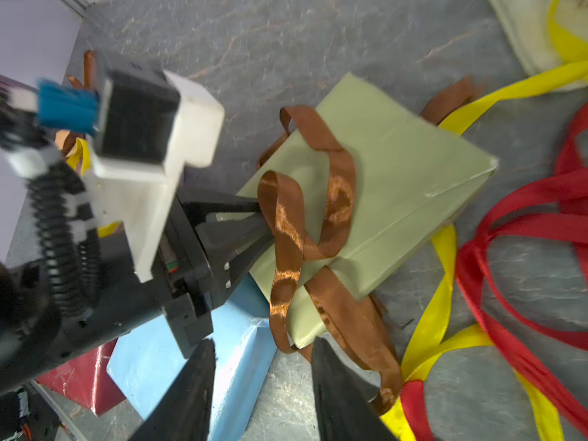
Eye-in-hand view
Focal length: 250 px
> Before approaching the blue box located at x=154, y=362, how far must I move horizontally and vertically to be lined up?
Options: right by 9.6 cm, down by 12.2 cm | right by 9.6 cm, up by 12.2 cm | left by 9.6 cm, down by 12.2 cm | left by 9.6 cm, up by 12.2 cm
left by 9.6 cm, down by 12.2 cm
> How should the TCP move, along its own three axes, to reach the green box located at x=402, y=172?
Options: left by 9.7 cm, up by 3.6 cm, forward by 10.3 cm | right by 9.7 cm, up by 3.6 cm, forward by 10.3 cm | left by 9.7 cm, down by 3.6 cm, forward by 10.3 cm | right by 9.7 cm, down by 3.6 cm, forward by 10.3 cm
right by 9.7 cm, up by 3.6 cm, forward by 10.3 cm
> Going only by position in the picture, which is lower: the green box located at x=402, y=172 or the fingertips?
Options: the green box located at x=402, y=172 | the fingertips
the fingertips
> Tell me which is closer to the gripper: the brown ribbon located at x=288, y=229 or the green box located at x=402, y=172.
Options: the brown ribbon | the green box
the brown ribbon
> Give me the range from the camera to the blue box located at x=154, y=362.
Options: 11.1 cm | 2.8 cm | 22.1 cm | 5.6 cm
22.1 cm
